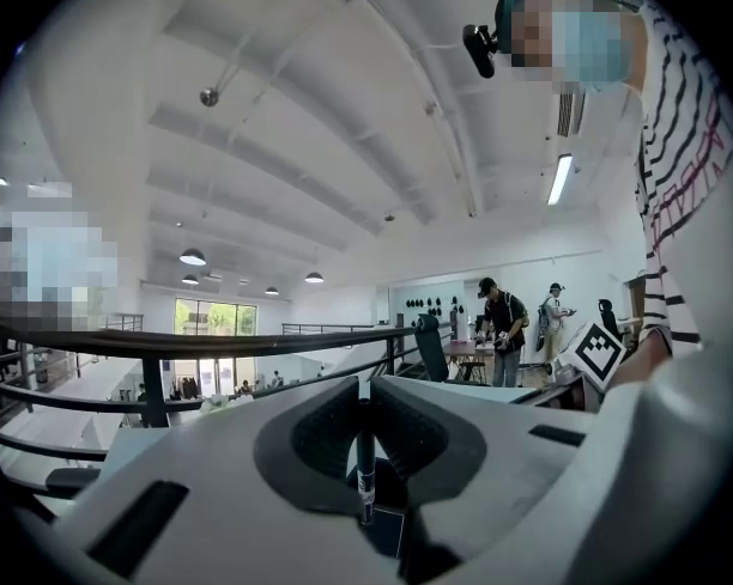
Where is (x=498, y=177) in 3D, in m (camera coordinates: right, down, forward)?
(2.583, -2.232, 2.703)

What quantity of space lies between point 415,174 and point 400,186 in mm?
430

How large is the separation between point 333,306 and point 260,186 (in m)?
4.275

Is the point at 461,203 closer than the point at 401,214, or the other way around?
the point at 461,203

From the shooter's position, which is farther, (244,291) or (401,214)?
(244,291)

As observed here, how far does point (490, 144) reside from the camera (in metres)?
2.036

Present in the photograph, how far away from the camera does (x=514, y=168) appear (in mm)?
2384

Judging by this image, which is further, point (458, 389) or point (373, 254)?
point (373, 254)

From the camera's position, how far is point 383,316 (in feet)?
19.713

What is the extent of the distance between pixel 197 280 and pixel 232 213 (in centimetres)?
270.3

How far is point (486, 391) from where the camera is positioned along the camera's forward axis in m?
0.686

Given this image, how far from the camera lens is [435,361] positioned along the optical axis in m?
1.560

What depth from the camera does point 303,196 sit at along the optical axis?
3.718m

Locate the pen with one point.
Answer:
[367,479]

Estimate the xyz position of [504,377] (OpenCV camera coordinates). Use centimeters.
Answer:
(190.7, 118.3, 202.1)

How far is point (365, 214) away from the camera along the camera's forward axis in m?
4.664

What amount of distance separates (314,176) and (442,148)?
2.421 metres

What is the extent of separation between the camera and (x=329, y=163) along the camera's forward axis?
286.9 centimetres
